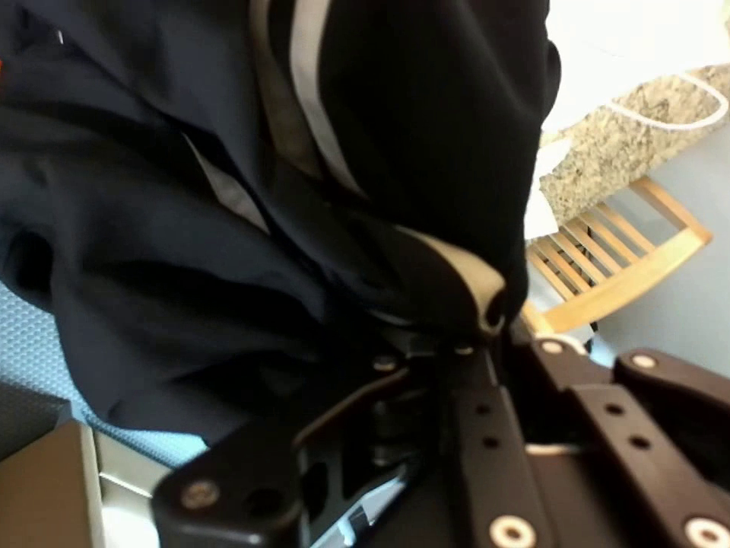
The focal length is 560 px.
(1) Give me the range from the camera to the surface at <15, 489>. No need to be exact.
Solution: 2064mm
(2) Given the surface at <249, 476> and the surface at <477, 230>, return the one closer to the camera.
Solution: the surface at <249, 476>
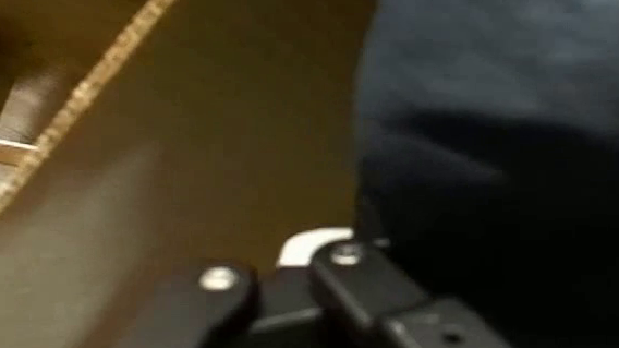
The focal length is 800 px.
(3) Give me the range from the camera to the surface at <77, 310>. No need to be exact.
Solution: 213mm
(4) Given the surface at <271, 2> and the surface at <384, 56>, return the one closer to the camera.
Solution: the surface at <384, 56>
